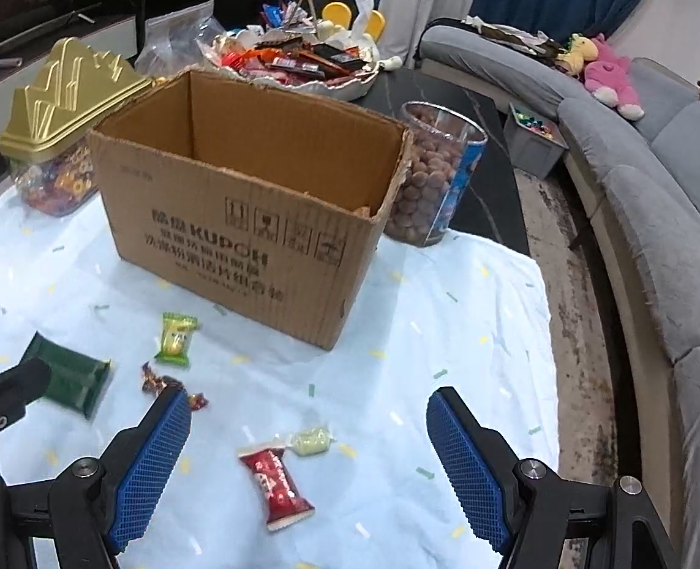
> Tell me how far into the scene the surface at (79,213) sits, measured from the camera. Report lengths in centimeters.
I'd estimate 35.5 cm.
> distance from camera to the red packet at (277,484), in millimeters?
That's 223 mm.
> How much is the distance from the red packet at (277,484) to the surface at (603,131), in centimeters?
About 155.2 cm apart.
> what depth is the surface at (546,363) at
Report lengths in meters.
Its depth is about 0.361 m.
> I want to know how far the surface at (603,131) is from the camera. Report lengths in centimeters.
Roughly 112.8 cm from the viewpoint.
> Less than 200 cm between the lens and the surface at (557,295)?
yes
